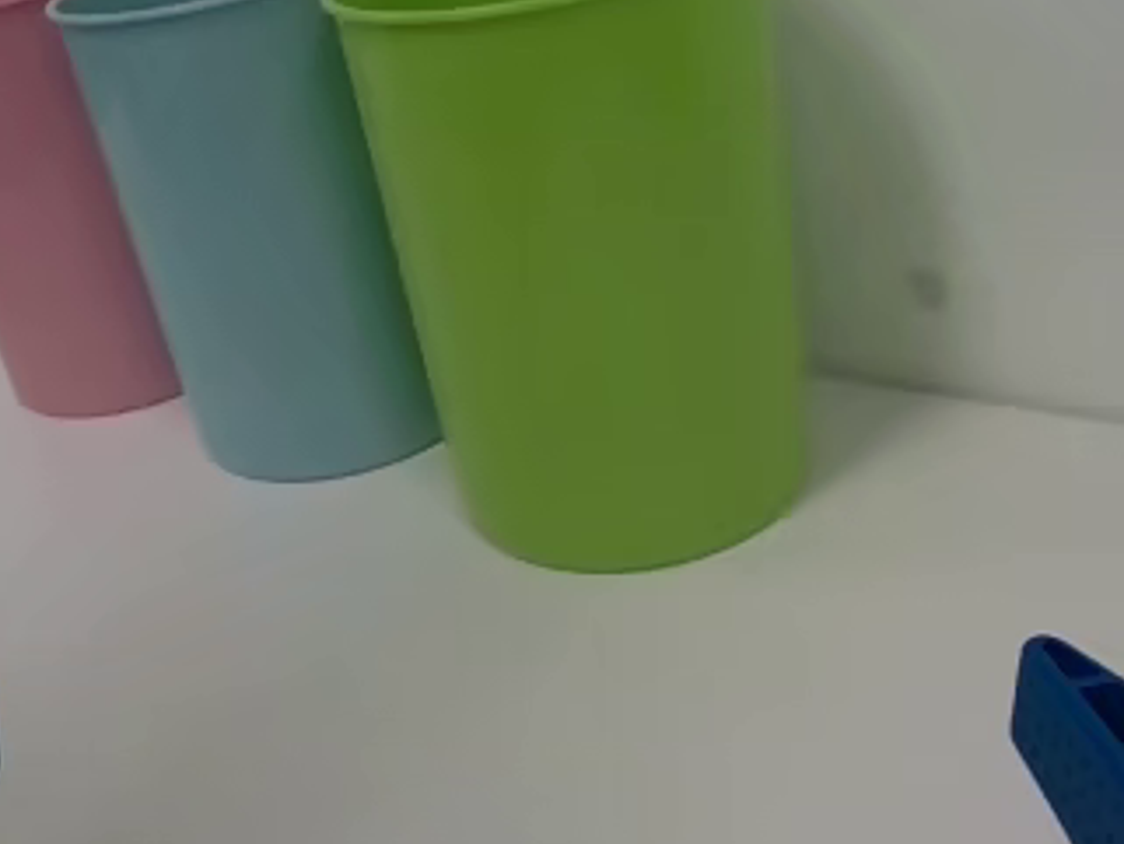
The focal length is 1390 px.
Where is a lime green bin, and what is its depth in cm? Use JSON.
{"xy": [583, 180], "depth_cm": 45.4}
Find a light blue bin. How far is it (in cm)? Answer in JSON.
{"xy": [229, 127], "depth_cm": 55.0}
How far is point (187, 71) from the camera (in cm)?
54.1
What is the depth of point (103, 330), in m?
0.705
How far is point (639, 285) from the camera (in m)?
0.473
